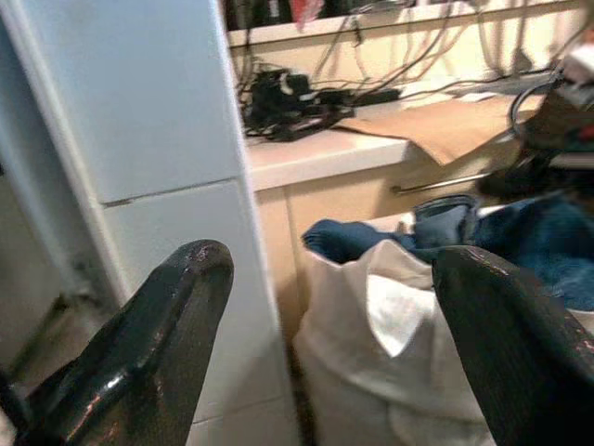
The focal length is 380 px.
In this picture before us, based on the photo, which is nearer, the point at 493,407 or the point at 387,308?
the point at 493,407

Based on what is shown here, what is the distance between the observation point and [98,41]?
26.7 cm

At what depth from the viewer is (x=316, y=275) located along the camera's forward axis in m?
0.388

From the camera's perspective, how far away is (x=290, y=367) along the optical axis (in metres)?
0.480

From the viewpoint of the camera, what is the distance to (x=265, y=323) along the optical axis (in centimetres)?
43.4

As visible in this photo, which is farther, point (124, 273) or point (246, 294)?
point (246, 294)

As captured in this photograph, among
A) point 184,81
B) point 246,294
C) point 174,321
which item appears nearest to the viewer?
point 174,321

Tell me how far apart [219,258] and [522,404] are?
0.223ft

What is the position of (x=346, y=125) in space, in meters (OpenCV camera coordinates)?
(0.096, -0.201, 0.778)

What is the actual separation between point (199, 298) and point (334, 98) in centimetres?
83.2

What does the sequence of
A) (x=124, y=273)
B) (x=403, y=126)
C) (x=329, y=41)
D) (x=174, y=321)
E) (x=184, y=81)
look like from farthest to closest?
(x=329, y=41)
(x=403, y=126)
(x=124, y=273)
(x=184, y=81)
(x=174, y=321)

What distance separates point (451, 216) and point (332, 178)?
27.4cm

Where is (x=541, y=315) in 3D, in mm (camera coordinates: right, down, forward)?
(42, 16, 65)

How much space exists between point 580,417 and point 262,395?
48.0 cm

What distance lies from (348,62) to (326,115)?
30.7 centimetres

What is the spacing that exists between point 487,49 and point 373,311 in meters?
1.109

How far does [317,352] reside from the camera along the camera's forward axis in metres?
0.401

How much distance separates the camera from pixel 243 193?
1.152 ft

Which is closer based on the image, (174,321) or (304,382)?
(174,321)

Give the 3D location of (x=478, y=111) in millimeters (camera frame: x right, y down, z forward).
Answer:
(356, -222, 748)

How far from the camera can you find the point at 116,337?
61mm

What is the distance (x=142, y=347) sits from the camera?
2.33 inches

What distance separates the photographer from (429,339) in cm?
32.8
